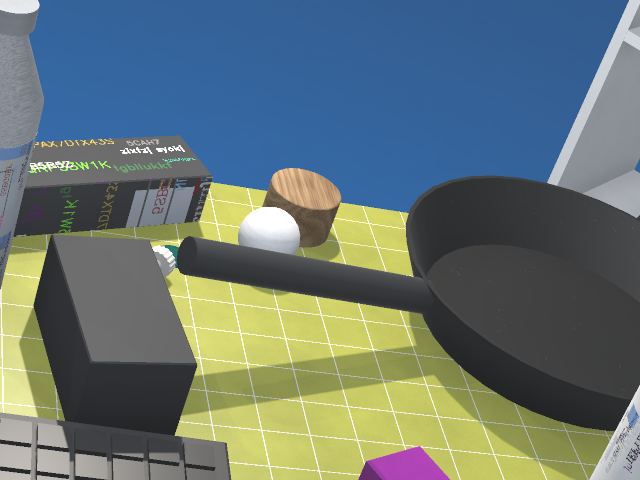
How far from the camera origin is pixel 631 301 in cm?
107.7

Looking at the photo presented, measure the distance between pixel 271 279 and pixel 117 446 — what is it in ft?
0.480

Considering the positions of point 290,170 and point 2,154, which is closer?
point 2,154

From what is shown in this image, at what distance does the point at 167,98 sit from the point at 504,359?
2.027 meters

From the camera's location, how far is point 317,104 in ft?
9.940

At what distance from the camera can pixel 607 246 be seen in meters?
1.094

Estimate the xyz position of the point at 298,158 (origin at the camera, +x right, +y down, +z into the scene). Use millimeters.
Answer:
(-40, -151, 2829)

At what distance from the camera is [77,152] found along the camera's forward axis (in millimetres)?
956

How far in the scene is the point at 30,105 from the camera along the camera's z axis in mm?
800

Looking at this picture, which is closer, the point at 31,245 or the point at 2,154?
the point at 2,154

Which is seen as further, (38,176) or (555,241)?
(555,241)

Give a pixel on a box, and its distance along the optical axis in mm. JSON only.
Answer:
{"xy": [113, 334], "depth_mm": 793}

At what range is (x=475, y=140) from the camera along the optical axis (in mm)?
3108

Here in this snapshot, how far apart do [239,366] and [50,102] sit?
1916mm

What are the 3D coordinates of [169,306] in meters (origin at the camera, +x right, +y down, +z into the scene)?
(-0.082, 0.036, 0.827)

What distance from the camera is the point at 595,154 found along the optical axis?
228.2 cm

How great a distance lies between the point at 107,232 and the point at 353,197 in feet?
5.980

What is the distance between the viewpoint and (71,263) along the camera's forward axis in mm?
833

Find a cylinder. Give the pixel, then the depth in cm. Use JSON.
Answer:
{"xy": [305, 202], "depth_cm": 100.0}
